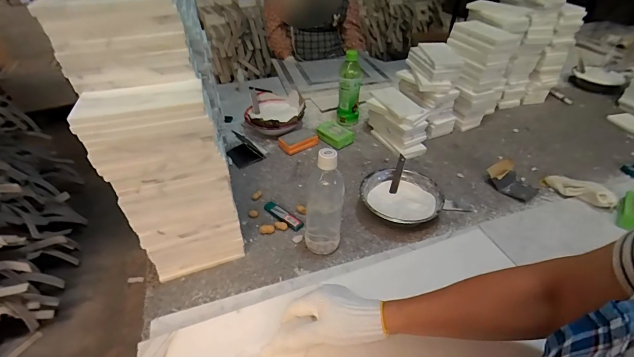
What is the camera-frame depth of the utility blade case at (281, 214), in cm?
67.6
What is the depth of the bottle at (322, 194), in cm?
56.3
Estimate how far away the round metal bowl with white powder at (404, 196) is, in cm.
67.8
